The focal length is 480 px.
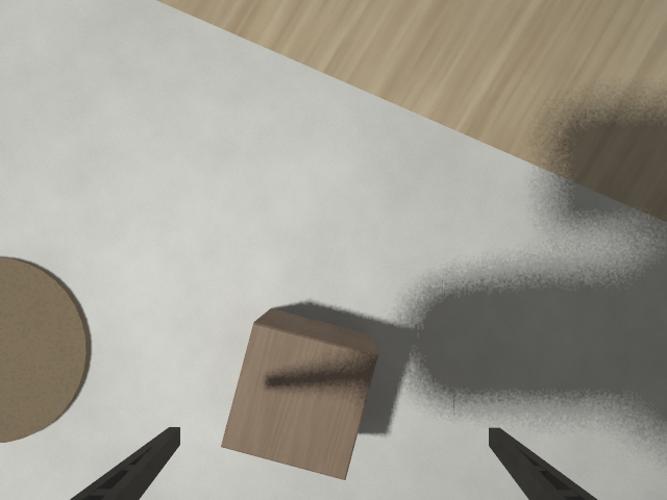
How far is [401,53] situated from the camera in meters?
0.249

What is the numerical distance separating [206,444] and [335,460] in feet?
0.280

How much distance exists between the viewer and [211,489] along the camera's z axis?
24.8cm

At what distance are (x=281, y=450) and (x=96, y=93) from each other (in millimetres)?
199

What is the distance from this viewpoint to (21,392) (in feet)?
0.805

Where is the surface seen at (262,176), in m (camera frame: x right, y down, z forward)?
(-0.037, -0.038, 0.249)

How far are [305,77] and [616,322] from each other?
0.202 m

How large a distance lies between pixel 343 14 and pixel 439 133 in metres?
0.079

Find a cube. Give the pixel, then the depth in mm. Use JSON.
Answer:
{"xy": [301, 393], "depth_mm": 196}

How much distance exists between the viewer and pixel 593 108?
248 millimetres

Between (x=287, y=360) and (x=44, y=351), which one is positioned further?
(x=44, y=351)

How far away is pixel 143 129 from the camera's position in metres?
0.250

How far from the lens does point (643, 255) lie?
0.247 metres

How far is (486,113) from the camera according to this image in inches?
9.79

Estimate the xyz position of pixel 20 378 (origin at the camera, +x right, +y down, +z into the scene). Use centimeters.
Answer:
(-15.9, 6.5, 24.5)

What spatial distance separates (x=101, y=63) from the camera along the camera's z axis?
9.86 inches
